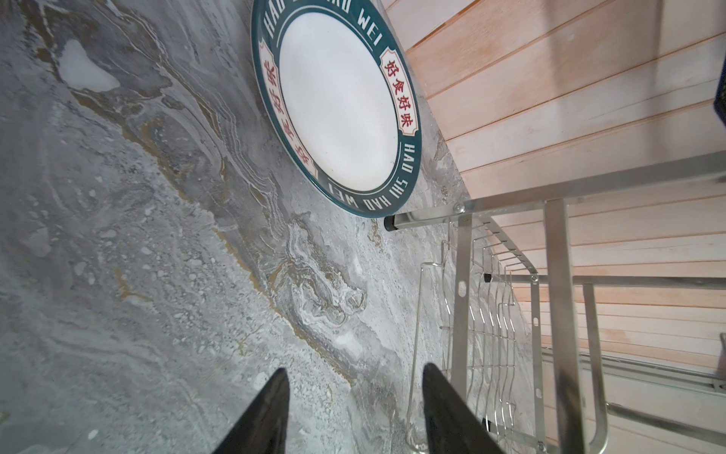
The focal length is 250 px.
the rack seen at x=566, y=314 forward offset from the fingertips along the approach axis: 0.050 meters.
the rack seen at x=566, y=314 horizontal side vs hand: Right.
